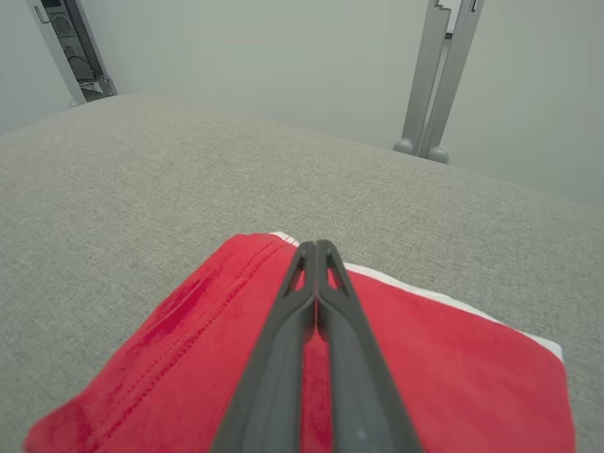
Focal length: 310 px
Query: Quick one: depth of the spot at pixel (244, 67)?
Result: 0.736 m.
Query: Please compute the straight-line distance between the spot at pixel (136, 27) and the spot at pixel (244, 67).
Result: 0.370 m.
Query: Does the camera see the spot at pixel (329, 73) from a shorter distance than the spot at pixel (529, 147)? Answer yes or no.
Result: No.
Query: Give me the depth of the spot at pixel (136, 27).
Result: 0.834 m.
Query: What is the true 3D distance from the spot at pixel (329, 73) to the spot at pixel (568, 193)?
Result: 0.499 m.
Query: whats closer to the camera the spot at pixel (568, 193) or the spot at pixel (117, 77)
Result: The spot at pixel (568, 193).
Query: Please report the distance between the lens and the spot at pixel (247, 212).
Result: 0.261 m.
